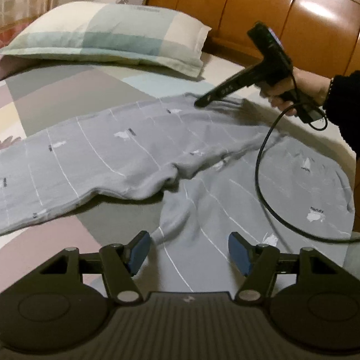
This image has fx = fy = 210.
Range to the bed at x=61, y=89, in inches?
14.8 in
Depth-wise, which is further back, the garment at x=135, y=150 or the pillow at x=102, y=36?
the pillow
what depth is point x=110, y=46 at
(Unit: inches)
17.7 in
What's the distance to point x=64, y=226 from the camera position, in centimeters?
17.6 cm
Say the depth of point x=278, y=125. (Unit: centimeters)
36.5 cm
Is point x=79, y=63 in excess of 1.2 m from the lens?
no
